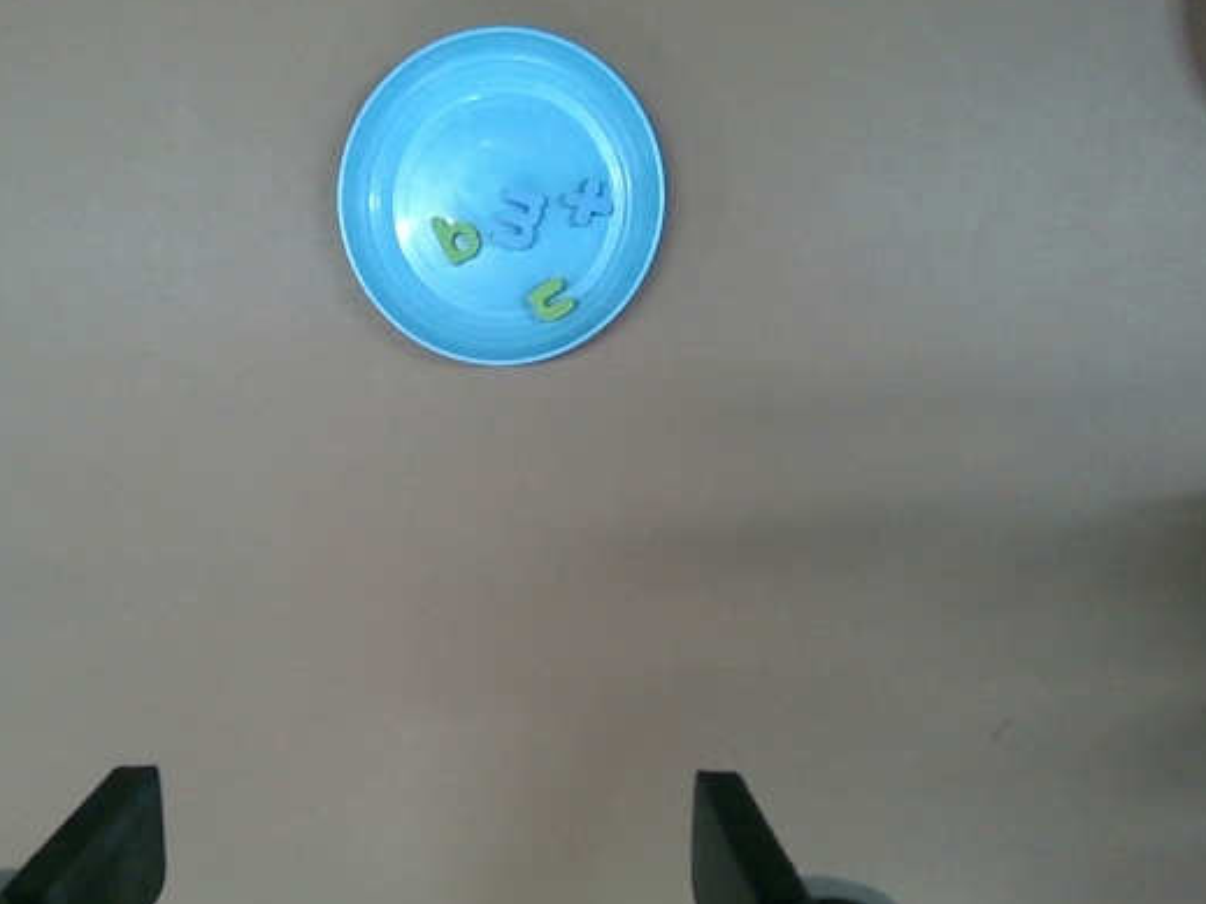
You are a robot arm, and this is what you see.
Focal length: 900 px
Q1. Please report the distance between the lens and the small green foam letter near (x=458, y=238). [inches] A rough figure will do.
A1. 22 in

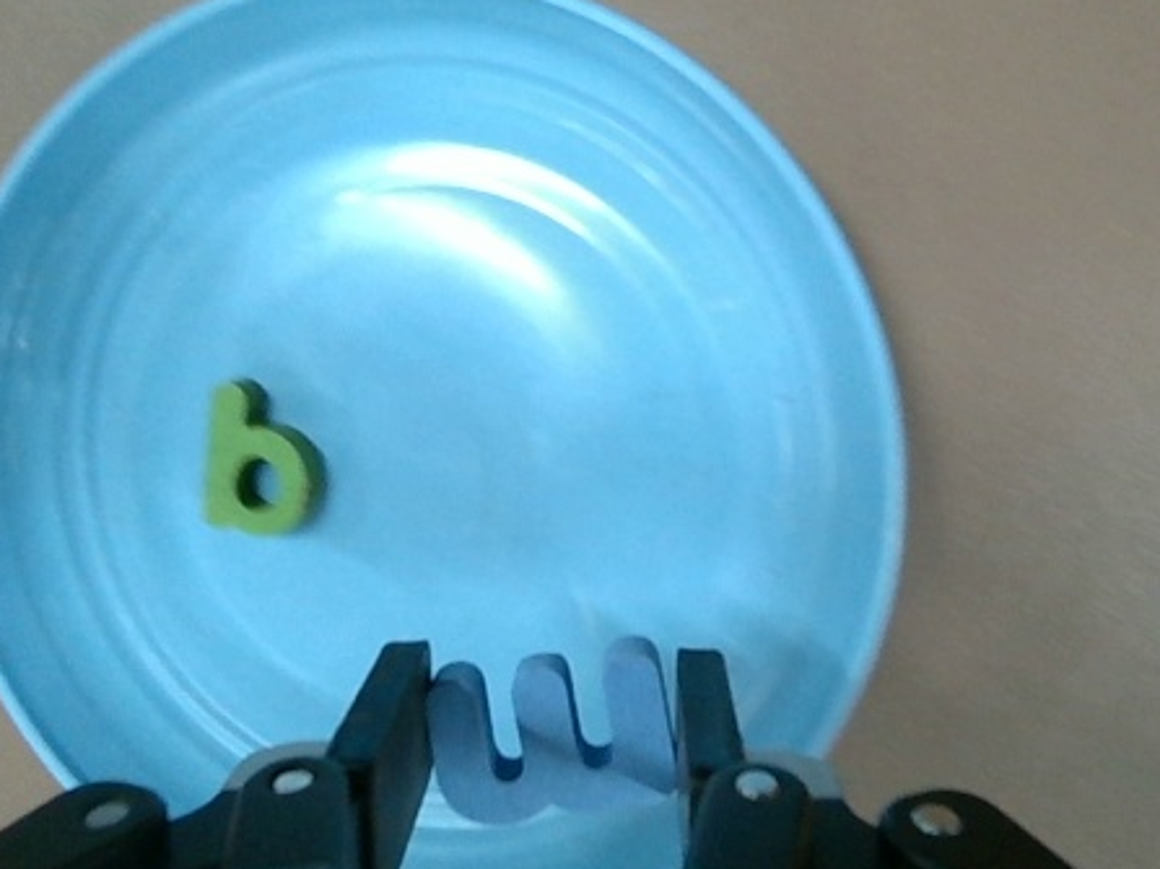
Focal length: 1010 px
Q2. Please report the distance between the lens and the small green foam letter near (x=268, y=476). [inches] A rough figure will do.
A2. 9 in

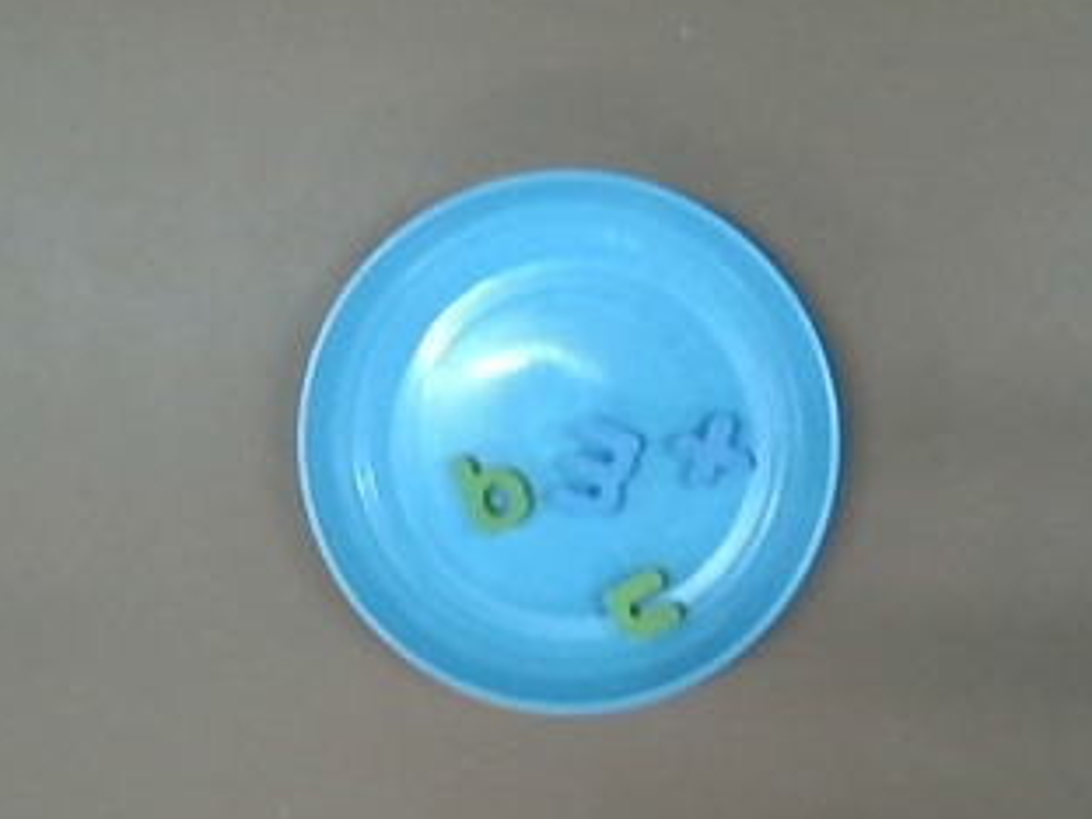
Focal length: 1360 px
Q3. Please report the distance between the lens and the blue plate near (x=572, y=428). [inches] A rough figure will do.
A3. 20 in

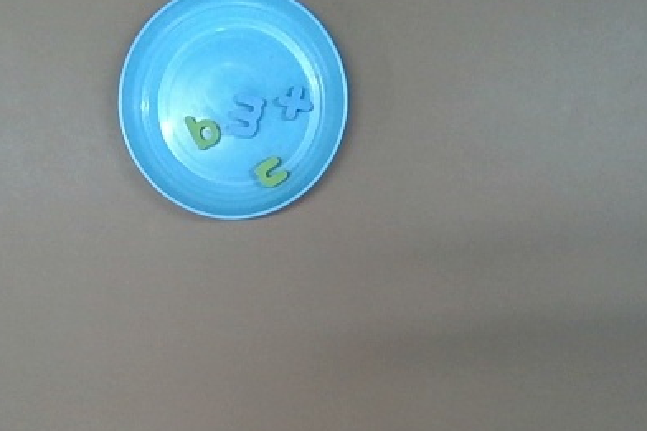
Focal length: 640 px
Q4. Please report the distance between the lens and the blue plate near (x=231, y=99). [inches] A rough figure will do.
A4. 23 in

